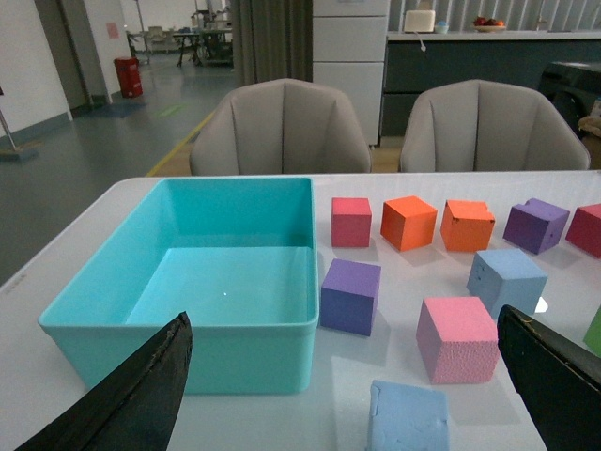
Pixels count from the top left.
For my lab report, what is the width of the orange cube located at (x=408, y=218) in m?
Around 0.078 meters
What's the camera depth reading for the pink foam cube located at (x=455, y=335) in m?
Around 0.344 meters
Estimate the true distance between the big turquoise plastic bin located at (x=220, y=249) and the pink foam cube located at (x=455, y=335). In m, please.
Around 0.368 meters
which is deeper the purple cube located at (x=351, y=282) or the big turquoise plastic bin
The big turquoise plastic bin
